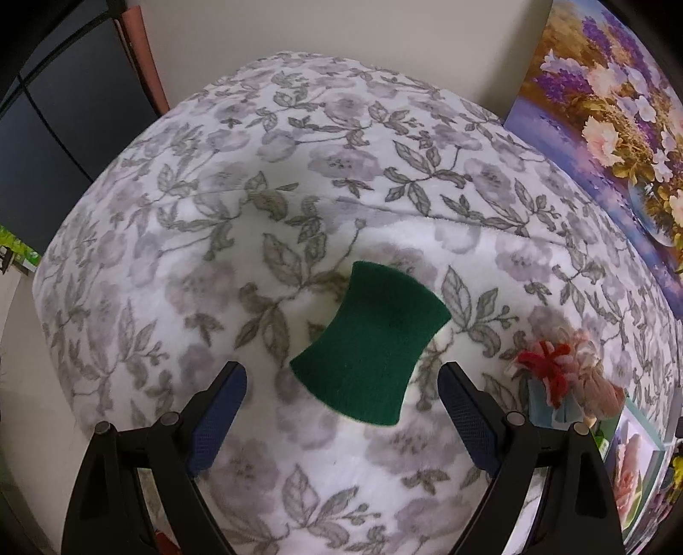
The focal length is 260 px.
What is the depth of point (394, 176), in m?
0.242
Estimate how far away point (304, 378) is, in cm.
15.0
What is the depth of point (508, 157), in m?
0.265
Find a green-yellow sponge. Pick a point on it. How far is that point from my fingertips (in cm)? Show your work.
Where the fingertips would meet: pixel (339, 361), depth: about 13.1 cm
Green-yellow sponge: pixel (359, 366), depth: about 15.1 cm
Forward = object depth - fingertip depth = 15.1 - 13.1 = 2.0 cm
Right of the fingertips: about 1.2 cm
Down from the fingertips: about 0.9 cm
Total distance = sqrt(forward^2 + right^2 + down^2) = sqrt(2.0^2 + 1.2^2 + 0.9^2) = 2.5 cm
